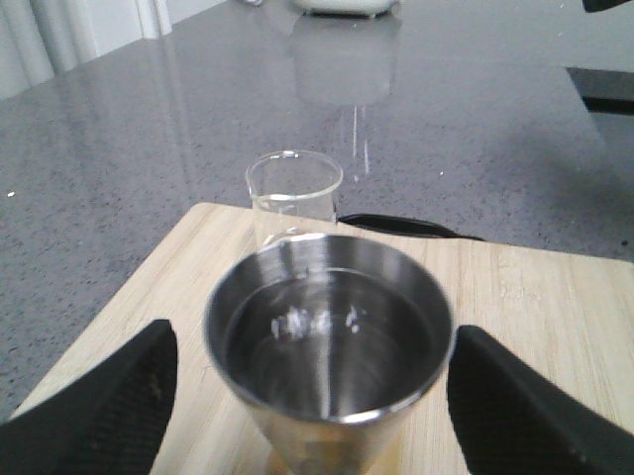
The depth of the wooden board @ (560, 309) is 0.253 metres.
To be in line with the wooden board @ (560, 309), the fingertips should slide 0.127 metres to the right.
